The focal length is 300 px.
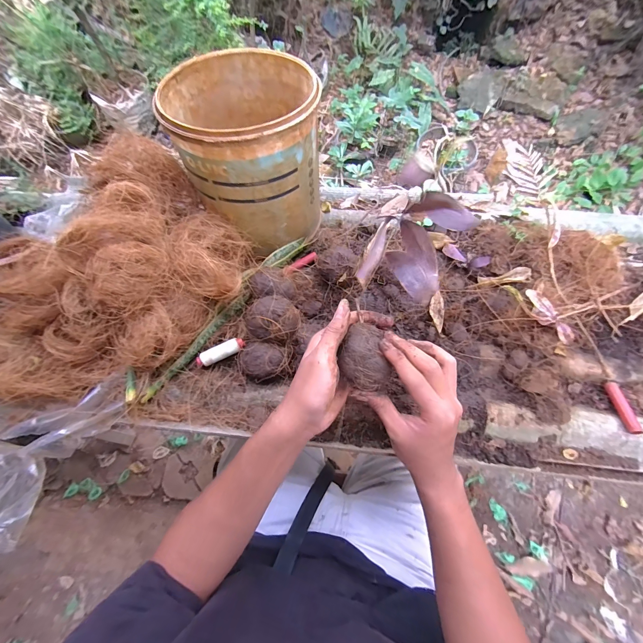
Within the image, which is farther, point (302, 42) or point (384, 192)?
point (302, 42)

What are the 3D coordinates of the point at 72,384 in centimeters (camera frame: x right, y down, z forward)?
(-29.0, 7.3, 35.3)

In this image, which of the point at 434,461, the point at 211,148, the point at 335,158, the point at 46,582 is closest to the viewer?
the point at 434,461

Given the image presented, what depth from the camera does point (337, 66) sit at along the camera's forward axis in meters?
2.18

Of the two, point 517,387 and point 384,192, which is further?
point 384,192

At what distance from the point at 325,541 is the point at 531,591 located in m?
0.82

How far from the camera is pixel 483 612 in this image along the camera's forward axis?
0.877 feet

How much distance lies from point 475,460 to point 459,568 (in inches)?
4.33

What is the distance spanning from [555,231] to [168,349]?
0.52 meters

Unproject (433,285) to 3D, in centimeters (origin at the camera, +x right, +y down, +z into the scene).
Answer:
(11.4, -3.6, 30.9)

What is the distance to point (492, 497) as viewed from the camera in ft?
3.08

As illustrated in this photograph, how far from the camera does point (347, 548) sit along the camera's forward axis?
433 mm

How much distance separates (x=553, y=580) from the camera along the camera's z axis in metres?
0.85

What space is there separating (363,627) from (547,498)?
922 millimetres

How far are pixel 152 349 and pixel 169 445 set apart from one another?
32.46 inches

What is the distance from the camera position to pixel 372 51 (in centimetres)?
204.4

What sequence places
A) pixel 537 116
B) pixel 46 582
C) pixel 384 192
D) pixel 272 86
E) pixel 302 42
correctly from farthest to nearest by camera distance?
1. pixel 302 42
2. pixel 537 116
3. pixel 46 582
4. pixel 384 192
5. pixel 272 86

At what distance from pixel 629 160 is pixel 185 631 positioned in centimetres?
279.4

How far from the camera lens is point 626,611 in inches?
32.74

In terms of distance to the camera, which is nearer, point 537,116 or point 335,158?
point 335,158

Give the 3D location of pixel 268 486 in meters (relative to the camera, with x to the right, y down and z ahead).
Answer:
(-0.051, 0.159, 0.291)

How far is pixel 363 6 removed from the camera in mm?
2050

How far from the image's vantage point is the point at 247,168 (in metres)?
0.33
